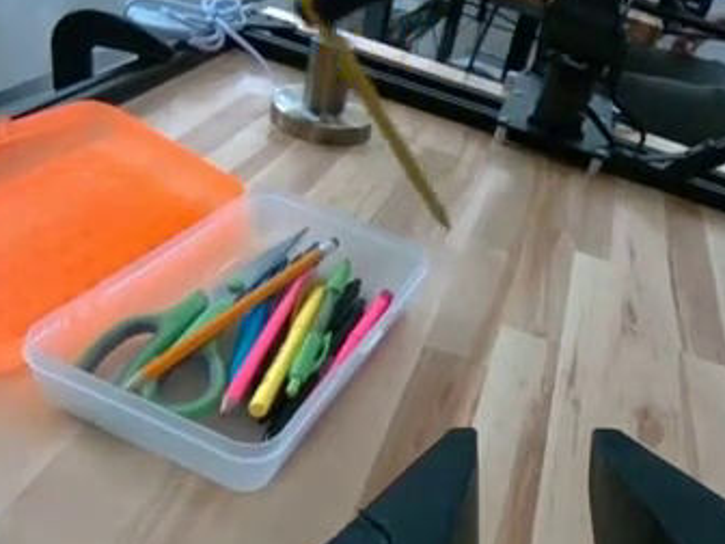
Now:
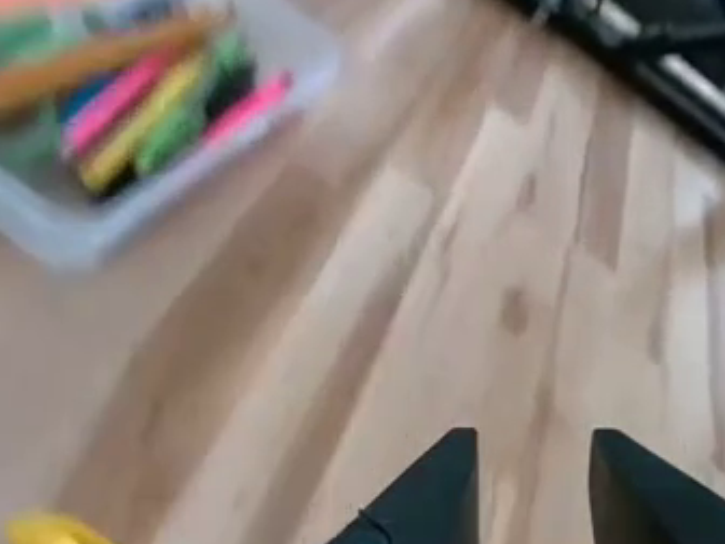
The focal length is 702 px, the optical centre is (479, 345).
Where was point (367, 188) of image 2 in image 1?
[491, 352]
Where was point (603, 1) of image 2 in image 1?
[645, 137]
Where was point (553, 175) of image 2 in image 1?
[646, 297]
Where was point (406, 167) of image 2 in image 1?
[518, 323]
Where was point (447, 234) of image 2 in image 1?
[568, 372]
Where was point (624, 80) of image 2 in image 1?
[685, 196]
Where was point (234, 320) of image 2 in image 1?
hidden
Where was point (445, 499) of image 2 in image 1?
on the gripper
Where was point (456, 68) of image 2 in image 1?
[536, 231]
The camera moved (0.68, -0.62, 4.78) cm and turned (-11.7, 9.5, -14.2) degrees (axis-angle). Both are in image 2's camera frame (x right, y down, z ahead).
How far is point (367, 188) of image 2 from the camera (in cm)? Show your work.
Match in image 1: (491, 352)
Lens distortion: small
With the camera's turn undone = (491, 352) rotated by (11.7, -9.5, 14.2) degrees = (390, 195)
Disparity in x = 390 - 367 = 23 px
Pixels from centre = 390 - 479 = -89 px
Depth = (focal length × move right - pixels from centre × move ahead) / disparity = (702 × 0.68 - (-89) × 4.78) / 23 = (477.36 - (-425.42)) / 23 = 902.78 / 23 = 39.3 cm
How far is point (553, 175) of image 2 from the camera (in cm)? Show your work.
Match in image 1: (646, 297)
Lens distortion: small
With the camera's turn undone = (646, 297) rotated by (11.7, -9.5, 14.2) degrees = (555, 182)
Disparity in y = 182 - 175 = 7 px, too small to triangulate
Depth ≈ 52.6 cm
